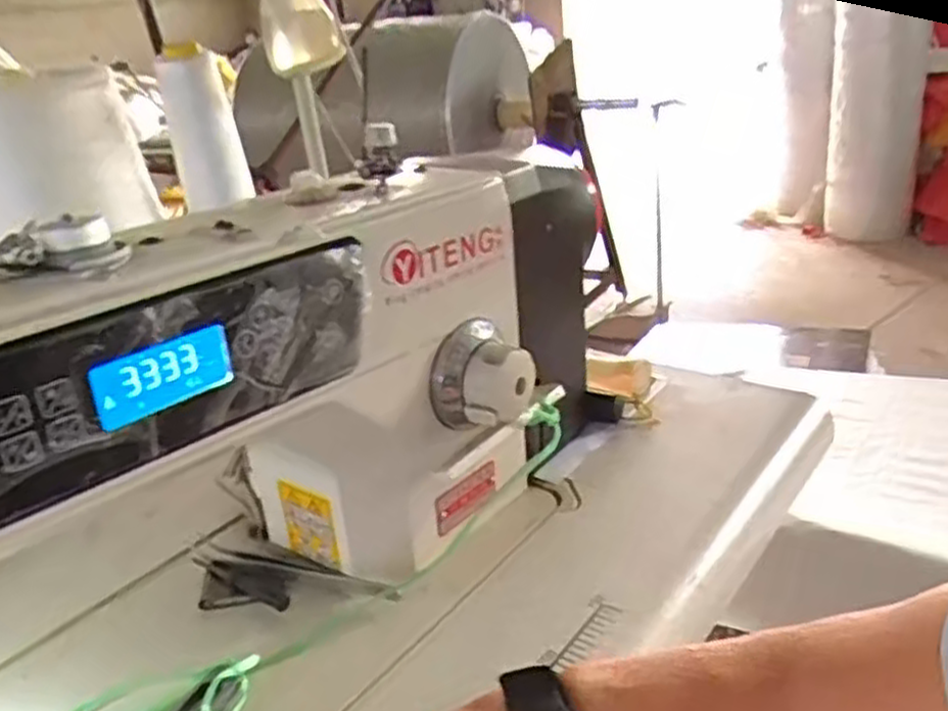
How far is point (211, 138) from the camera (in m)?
0.659
